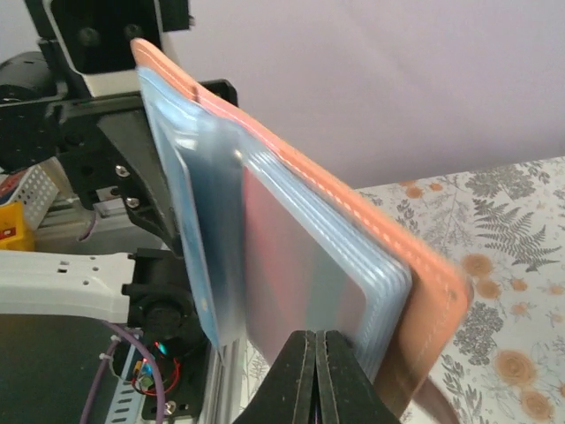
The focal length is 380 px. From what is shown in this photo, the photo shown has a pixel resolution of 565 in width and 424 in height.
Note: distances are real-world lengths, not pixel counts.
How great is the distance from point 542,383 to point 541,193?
313 millimetres

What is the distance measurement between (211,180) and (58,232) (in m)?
0.772

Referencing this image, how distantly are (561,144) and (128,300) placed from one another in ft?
2.431

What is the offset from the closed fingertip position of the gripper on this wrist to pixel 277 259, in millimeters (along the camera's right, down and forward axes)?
(-11, -21, 16)

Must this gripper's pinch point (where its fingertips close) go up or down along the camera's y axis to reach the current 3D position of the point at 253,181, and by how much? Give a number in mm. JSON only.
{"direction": "up", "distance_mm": 43}

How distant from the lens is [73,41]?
18.1 cm

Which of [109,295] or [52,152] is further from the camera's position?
[109,295]

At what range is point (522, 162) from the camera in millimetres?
675

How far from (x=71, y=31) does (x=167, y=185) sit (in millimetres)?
81

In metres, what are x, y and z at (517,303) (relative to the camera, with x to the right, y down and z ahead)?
(0.296, 0.115, 0.450)

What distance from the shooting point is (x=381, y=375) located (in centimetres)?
9.0

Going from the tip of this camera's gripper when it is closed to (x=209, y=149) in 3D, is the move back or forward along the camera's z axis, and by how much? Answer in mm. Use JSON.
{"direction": "forward", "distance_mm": 23}

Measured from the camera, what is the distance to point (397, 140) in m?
0.654

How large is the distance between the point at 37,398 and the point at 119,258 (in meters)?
0.251

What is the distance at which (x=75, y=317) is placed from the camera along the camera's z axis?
0.600 m

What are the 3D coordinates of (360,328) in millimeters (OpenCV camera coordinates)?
(17, 25, 80)

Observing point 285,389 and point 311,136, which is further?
point 311,136

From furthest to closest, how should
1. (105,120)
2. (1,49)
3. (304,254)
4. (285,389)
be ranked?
(1,49), (105,120), (304,254), (285,389)

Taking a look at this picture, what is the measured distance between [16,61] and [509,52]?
60.8 centimetres

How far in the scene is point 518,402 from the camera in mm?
373

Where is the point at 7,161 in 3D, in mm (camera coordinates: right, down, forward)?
(-197, -36, 287)

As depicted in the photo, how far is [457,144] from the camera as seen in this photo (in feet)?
2.145

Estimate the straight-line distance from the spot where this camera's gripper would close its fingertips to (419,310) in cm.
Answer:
3.2

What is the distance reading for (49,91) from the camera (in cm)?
26.7

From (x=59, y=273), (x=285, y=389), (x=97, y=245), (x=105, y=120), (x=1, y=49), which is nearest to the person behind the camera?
(x=285, y=389)

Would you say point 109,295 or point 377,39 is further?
point 377,39

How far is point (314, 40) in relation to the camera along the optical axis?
547 millimetres
